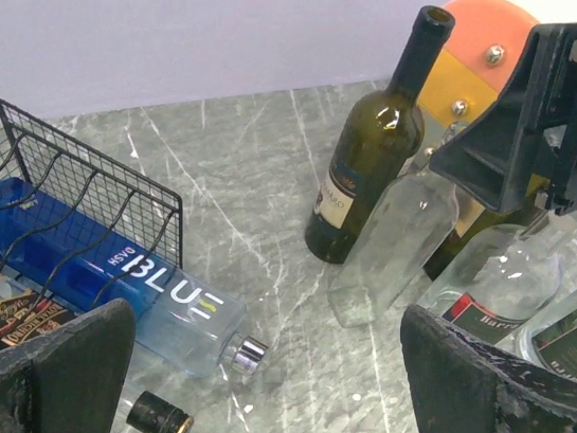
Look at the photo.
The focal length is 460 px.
Question: State whether the dark bottle located at column 380, row 138 lies to the right or left of the label as seen in the image.
(1) right
(2) left
Answer: 2

Question: To reach the dark bottle located at column 380, row 138, which way would the blue-labelled bottle located at column 191, row 317 need to slide across the image, right or left?
(1) right
(2) left
Answer: 1

Question: Assuming the blue-labelled bottle located at column 191, row 317 stays put, should the dark bottle located at column 380, row 138 be carried down or up in the picture to reach it?
(1) up
(2) down
Answer: 2

Question: Is the label located up or down from the dark bottle located at column 380, row 138, as seen in the picture?
(1) down
(2) up
Answer: 1

Question: With a forward move of 180 mm, do the fingertips end up short of where they'd be level with the dark bottle located at column 380, row 138?
(1) No
(2) Yes
Answer: 2

